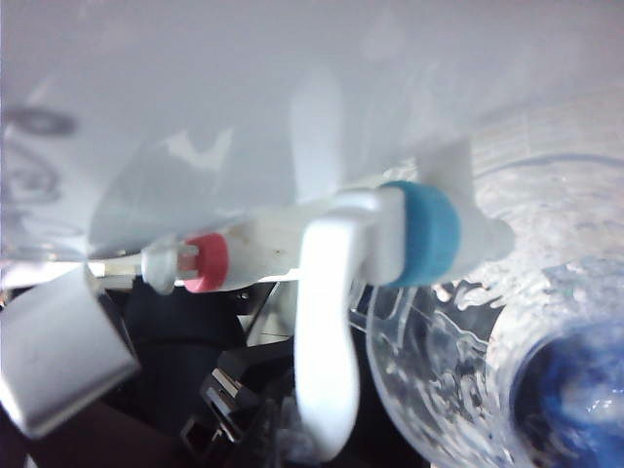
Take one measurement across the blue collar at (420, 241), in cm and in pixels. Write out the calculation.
Actual span ≈ 2.3 cm
Opposite edges: (420, 183), (421, 284)
Span in pixels = √((421 - 420)² + (284 - 183)²) = 101 px
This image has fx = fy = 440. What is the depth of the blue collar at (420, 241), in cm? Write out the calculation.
Distance = focal length · actual span / span in pixels = 440 · 2.3 / 101 = 10.0 cm
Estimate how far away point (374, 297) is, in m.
0.143
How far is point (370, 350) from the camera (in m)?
0.139
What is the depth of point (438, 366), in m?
0.153
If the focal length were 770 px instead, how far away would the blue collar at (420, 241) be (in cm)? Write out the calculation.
Distance = focal length · actual span / span in pixels = 770 · 2.3 / 101 = 17.5 cm
